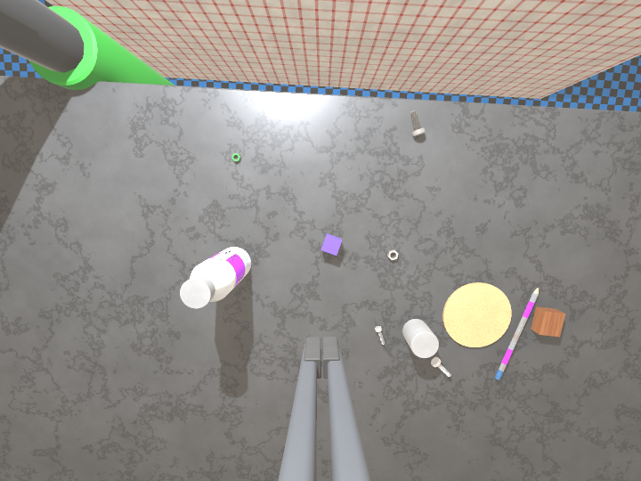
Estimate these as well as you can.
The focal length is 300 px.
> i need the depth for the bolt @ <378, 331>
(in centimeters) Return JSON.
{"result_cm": 43.4}
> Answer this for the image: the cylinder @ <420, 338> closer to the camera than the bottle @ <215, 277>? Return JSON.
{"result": false}
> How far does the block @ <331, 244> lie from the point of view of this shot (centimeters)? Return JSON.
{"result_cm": 40.4}
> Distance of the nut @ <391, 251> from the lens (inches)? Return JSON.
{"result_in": 16.5}
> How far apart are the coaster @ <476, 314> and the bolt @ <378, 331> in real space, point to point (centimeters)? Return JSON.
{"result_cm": 14.2}
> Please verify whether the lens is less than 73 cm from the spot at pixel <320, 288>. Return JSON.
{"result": true}
